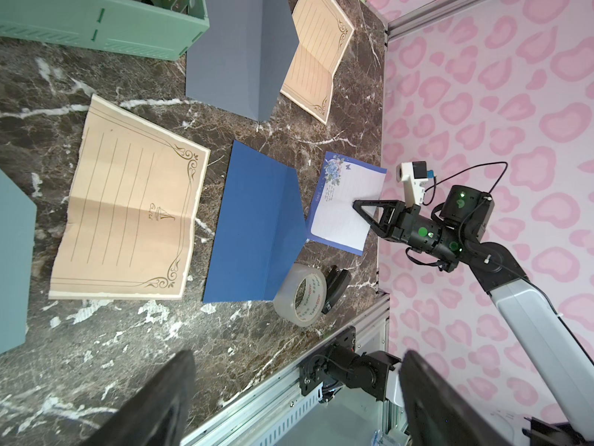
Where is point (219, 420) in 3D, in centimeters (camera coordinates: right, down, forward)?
(-11.9, 28.4, 38.4)

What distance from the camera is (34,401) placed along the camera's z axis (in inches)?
9.28

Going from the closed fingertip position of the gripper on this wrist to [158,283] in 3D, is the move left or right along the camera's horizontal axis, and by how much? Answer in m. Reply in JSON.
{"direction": "left", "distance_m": 0.161}

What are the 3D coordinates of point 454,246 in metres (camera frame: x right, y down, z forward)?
(0.269, 0.038, 0.424)

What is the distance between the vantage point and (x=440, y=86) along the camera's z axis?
25.44 inches

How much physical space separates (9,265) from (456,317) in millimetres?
849

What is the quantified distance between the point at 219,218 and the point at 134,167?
117 millimetres

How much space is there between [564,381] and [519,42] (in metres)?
0.61

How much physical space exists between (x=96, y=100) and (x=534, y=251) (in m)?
0.81

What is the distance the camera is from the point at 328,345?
562 millimetres

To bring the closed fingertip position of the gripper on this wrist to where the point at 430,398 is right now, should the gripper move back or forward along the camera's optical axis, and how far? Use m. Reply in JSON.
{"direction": "back", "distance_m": 0.020}

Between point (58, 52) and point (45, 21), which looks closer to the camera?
point (45, 21)

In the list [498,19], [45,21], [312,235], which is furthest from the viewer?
[498,19]

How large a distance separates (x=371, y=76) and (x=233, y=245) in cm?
52.0

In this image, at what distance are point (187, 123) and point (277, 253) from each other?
0.23 metres

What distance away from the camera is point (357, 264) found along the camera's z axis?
2.081ft

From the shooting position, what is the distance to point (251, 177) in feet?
1.26

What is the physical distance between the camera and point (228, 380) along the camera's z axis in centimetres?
38.8

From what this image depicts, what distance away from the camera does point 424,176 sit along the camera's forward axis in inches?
17.67

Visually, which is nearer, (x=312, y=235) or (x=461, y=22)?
(x=312, y=235)

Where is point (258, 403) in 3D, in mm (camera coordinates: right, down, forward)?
(-67, 296, 437)

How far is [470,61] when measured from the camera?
0.59m

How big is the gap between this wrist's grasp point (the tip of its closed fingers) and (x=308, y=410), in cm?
54.8

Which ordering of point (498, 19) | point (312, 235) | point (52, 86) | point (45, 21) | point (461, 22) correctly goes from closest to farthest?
point (45, 21), point (52, 86), point (312, 235), point (498, 19), point (461, 22)

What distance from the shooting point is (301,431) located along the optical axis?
525 millimetres

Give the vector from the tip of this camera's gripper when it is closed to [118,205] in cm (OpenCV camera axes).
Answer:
(-19.3, -6.8, 17.5)

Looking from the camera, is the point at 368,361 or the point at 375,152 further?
the point at 375,152
